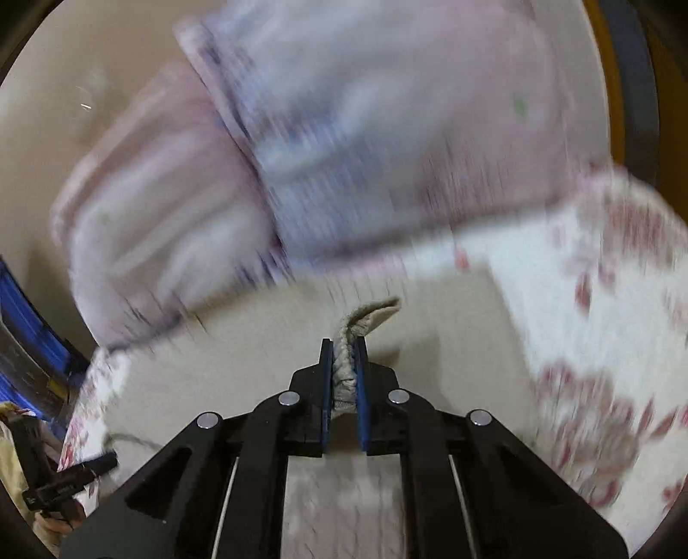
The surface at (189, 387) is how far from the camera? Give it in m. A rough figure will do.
0.24
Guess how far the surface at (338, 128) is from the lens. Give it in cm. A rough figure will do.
22
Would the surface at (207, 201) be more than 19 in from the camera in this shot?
No
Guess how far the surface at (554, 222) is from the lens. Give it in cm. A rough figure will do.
22
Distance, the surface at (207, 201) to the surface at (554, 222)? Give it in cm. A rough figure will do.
40
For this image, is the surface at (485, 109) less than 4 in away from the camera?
No
